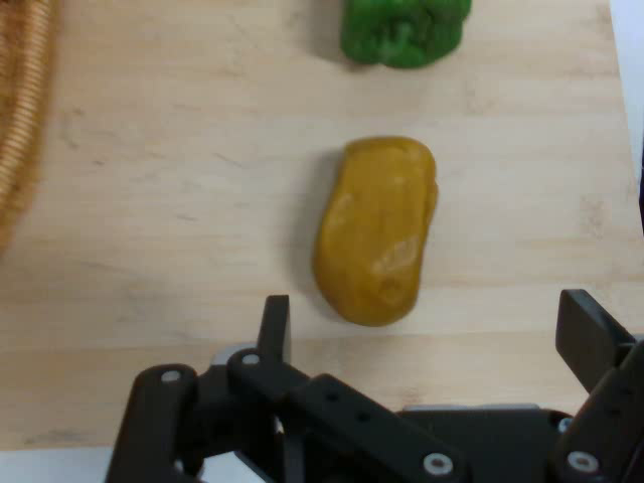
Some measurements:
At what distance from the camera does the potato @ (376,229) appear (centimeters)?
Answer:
28.1 cm
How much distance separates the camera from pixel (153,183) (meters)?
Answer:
0.307 m
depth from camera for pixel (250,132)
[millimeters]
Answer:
320 mm
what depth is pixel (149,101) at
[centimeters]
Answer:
31.9 cm
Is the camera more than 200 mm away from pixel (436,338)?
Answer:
yes
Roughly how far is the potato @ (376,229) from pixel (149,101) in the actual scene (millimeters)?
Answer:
139 mm
